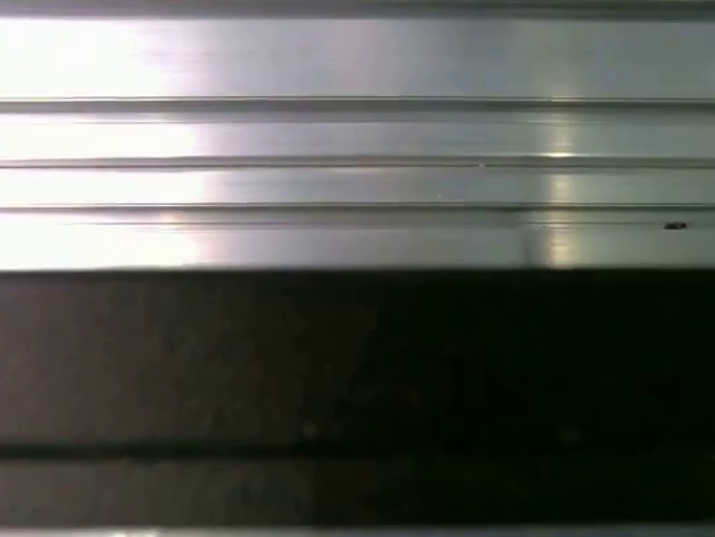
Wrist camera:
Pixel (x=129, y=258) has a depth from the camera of 8.5 in.
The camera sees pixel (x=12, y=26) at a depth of 8.2 in.
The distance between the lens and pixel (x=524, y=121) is 8.0 in.
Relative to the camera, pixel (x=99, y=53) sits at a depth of 8.2 in.
